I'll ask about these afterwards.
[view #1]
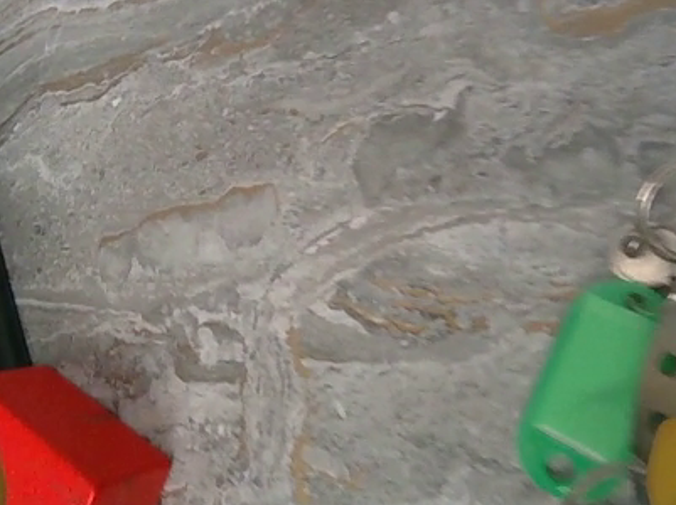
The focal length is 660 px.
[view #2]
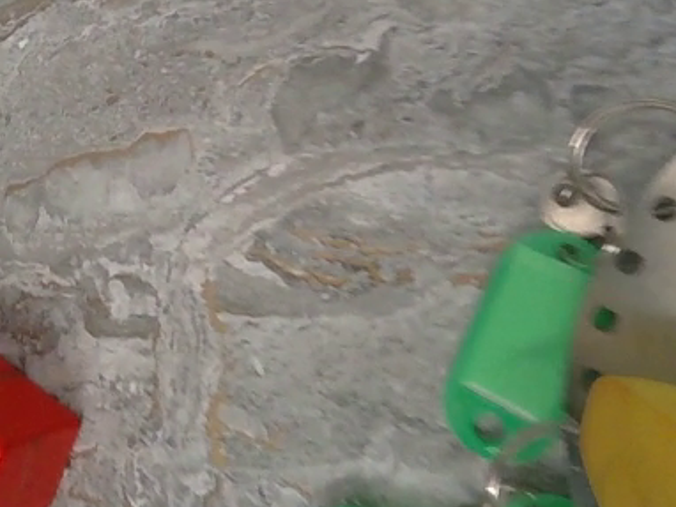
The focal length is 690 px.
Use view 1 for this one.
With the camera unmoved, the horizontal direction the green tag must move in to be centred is left.
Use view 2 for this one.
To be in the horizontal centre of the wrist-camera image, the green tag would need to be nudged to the left.
